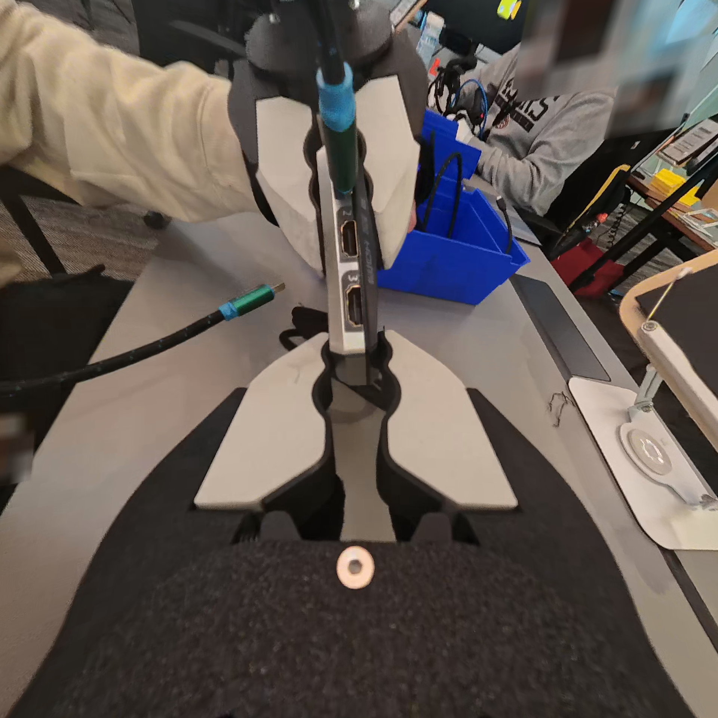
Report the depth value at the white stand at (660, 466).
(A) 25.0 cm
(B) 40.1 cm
(B)
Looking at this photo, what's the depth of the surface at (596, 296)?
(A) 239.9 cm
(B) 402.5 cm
(A)
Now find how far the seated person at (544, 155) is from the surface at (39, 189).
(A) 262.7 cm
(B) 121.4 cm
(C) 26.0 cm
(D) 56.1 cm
(B)
